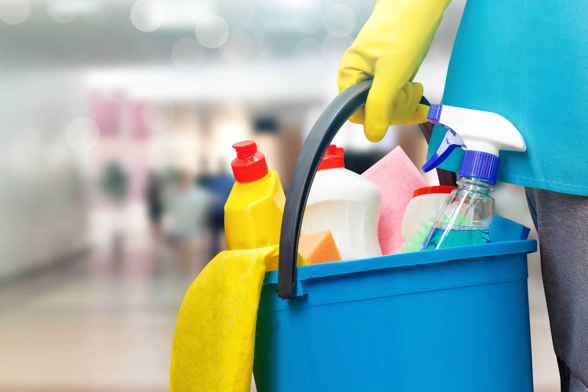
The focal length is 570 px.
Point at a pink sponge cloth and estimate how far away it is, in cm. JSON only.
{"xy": [393, 195], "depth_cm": 74.5}
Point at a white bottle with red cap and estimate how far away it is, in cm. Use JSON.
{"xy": [344, 208], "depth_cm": 66.5}
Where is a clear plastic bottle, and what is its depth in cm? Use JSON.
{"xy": [473, 173], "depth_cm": 51.3}
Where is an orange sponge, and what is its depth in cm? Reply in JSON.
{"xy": [318, 247], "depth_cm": 58.8}
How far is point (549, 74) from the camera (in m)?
0.493
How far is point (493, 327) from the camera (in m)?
0.520
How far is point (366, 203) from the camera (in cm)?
66.8
